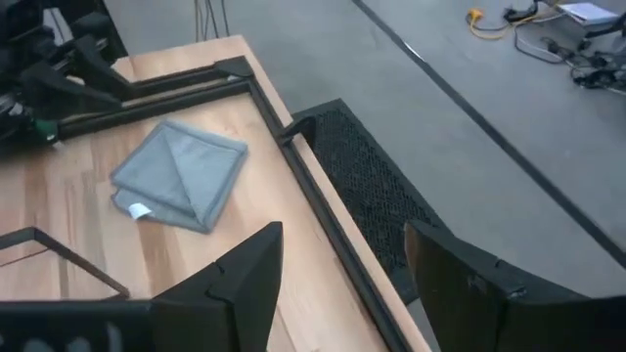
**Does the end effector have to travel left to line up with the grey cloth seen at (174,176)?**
yes

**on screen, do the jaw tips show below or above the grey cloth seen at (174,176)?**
below

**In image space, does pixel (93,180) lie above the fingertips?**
yes

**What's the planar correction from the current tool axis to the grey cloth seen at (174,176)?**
left 21.2 cm, down 10.3 cm

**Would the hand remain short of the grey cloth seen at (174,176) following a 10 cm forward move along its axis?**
yes

